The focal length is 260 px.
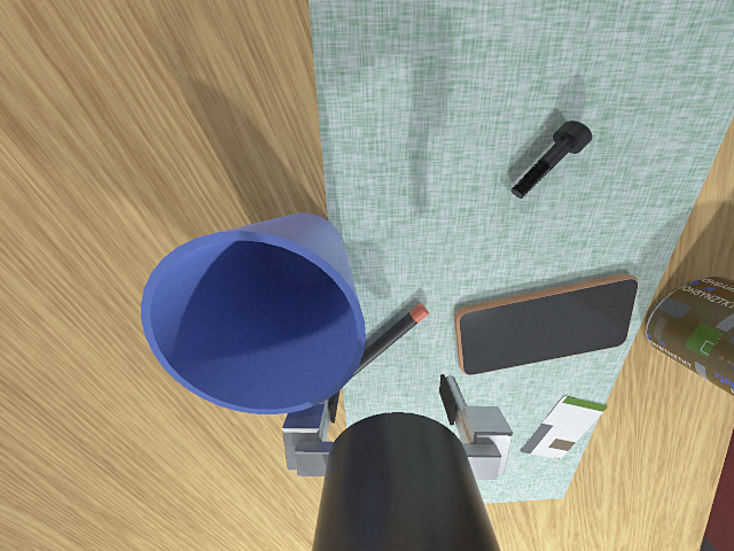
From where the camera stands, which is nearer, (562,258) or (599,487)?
(562,258)

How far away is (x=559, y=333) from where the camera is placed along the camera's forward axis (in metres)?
0.218

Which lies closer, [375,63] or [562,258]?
[375,63]

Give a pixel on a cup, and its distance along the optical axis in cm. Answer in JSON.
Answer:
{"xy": [257, 316], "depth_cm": 14.9}

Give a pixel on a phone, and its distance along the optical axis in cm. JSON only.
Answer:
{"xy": [545, 324], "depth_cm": 21.3}

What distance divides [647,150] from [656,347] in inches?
6.54

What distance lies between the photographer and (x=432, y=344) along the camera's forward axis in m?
0.227

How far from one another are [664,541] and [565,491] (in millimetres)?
235

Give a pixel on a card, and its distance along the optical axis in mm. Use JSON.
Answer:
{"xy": [563, 427], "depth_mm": 275}

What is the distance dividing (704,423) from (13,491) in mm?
749

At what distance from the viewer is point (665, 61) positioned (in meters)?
0.154

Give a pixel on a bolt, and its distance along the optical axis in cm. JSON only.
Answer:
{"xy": [565, 142], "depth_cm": 15.6}

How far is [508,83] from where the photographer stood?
155 mm

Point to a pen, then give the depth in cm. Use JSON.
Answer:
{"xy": [392, 335], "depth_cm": 20.9}

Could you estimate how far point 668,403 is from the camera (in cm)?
26.9

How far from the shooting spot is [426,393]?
0.816ft

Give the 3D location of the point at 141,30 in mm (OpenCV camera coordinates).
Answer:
(-120, -130, 139)

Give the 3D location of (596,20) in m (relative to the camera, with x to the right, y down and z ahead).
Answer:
(0.127, -0.141, 0.145)

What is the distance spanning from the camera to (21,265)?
18.5 cm

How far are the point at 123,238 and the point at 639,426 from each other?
508 mm

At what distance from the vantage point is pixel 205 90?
150mm
